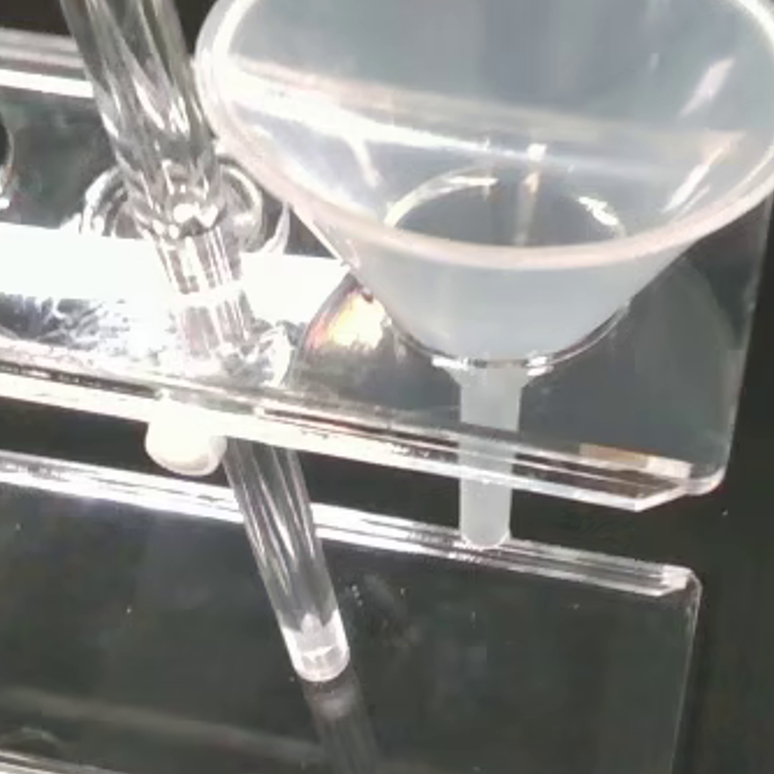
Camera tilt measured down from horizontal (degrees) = 51
